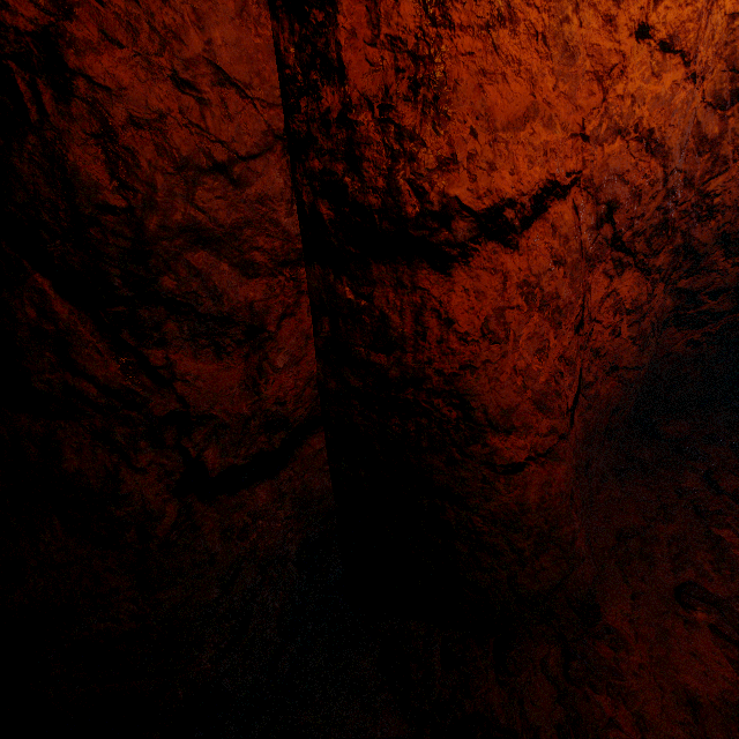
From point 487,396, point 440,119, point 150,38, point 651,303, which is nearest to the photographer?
point 150,38

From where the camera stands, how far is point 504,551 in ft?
5.45

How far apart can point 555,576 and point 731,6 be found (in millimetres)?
2992

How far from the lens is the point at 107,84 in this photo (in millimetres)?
931

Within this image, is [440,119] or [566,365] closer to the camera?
[440,119]

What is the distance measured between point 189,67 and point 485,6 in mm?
1028

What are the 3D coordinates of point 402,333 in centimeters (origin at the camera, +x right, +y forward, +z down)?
(14, 152, -15)

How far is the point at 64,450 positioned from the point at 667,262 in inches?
135

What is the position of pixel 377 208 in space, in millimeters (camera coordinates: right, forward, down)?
(27, 1344, -586)

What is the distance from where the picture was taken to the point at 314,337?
5.21 feet

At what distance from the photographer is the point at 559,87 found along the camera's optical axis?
1.56 m

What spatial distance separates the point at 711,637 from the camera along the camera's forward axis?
1.63 m

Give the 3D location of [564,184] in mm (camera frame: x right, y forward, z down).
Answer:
(896, 1702, -854)

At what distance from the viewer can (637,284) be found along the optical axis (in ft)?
8.00

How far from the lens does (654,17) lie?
1.66m

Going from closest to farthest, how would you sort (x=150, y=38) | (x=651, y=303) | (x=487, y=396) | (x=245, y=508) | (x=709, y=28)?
(x=150, y=38) → (x=245, y=508) → (x=487, y=396) → (x=709, y=28) → (x=651, y=303)

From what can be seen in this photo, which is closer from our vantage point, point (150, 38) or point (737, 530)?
point (150, 38)

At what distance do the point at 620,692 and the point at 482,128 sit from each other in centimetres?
223

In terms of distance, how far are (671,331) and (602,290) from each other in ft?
4.59

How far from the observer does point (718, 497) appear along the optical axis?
2.45 m

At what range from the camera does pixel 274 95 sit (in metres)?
1.25

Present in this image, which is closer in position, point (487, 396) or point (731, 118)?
point (487, 396)

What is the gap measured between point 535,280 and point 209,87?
57.6 inches
